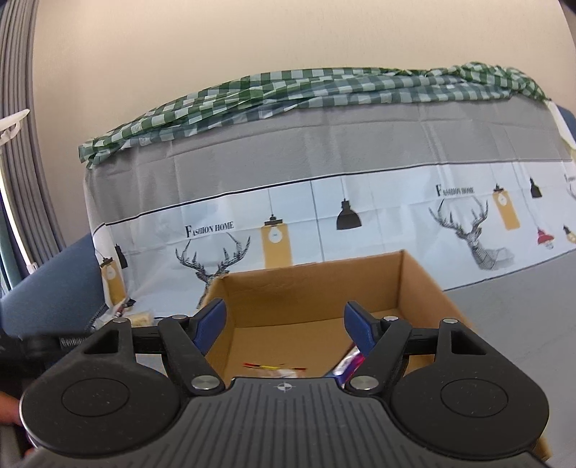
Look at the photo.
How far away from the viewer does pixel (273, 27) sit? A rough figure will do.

65 cm

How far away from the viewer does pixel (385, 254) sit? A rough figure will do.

37 cm

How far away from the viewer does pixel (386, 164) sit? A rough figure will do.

59 cm

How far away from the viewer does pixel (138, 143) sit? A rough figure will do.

58 cm

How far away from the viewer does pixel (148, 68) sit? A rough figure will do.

67 cm

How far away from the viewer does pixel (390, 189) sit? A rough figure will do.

59 cm

